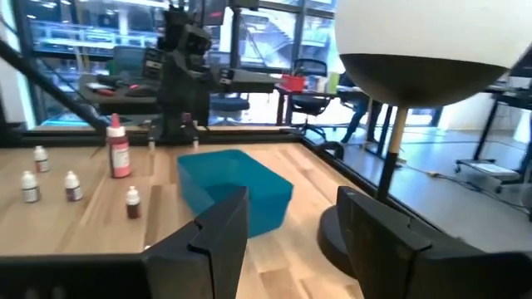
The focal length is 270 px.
How long is the bottle at (x=117, y=138) at its longest point (centimeters)? 11.9
Which has the larger distance to the camera, the bottle at (x=117, y=138) or the white cap at (x=131, y=198)? bottle
